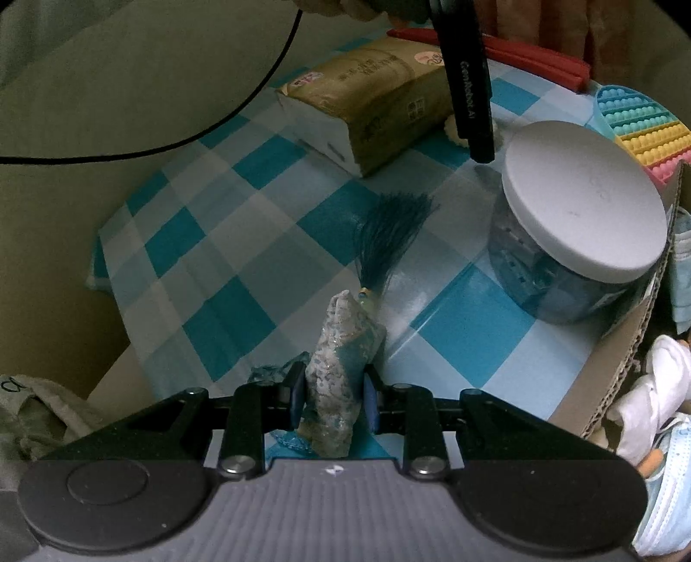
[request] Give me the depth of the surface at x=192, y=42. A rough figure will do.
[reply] It's roughly 0.24 m from the lens.
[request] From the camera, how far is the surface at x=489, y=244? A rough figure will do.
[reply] Roughly 0.18 m.
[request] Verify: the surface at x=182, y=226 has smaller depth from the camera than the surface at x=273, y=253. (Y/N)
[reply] N
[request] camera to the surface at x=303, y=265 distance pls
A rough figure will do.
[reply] The camera is 0.21 m from the surface at x=303, y=265.
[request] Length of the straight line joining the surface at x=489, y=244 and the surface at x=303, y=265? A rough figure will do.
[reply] Straight line: 0.12 m.
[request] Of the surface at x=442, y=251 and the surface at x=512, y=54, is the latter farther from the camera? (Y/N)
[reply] Y
